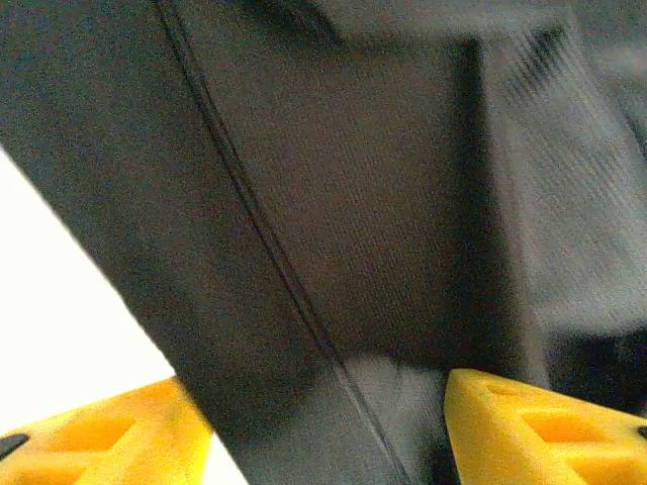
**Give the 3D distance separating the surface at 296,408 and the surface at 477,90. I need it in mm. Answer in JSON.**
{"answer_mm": 82}

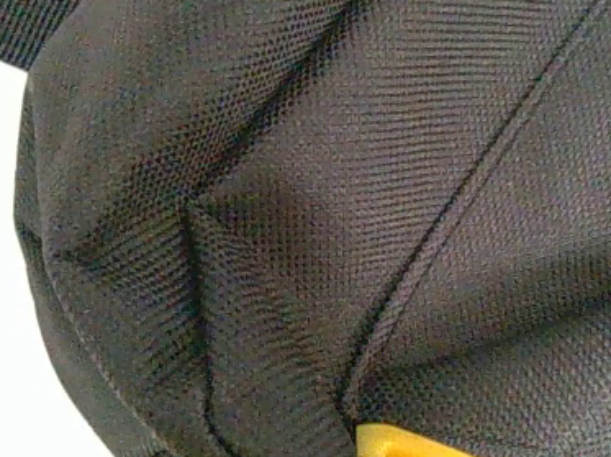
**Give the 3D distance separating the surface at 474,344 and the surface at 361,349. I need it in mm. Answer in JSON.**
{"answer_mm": 20}

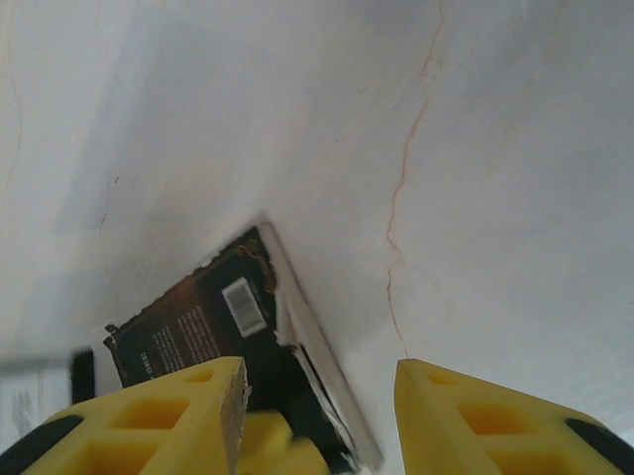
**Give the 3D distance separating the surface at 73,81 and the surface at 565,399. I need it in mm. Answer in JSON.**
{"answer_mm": 402}

